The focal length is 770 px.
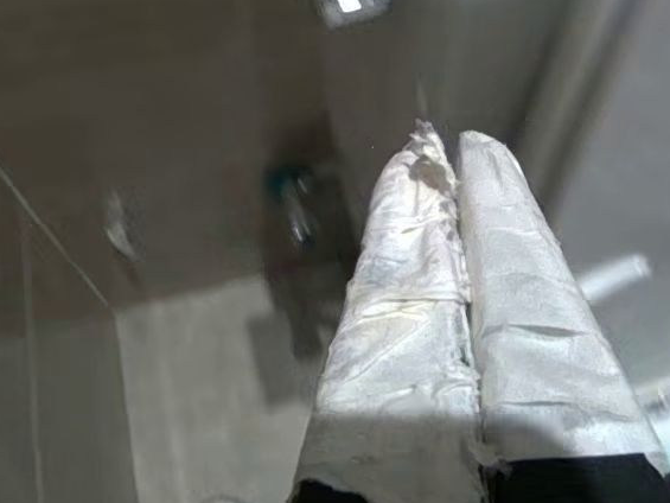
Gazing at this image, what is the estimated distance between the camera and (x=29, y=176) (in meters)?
0.666

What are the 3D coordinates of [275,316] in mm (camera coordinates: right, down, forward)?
(-75, 82, 1002)

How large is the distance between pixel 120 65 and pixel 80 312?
0.358m

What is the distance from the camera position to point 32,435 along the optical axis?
647 millimetres

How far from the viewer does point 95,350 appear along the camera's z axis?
88.7 cm

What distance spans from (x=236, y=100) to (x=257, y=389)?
42.8cm

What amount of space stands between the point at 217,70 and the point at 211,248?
0.276 m

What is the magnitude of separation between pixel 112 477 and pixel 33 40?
1.586 feet

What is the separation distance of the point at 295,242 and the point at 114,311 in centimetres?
23.2

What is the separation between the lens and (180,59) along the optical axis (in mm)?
598

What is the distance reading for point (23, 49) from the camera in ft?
1.797

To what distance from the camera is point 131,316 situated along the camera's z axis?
94.6 centimetres

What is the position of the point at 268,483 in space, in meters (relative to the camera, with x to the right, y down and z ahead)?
(-0.075, 0.265, 0.906)

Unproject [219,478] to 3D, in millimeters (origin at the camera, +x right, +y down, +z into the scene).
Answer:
(-132, 261, 914)

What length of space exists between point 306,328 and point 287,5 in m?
0.498

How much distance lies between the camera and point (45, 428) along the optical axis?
2.239ft

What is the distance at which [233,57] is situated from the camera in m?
0.610

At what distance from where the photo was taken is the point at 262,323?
100.1 centimetres
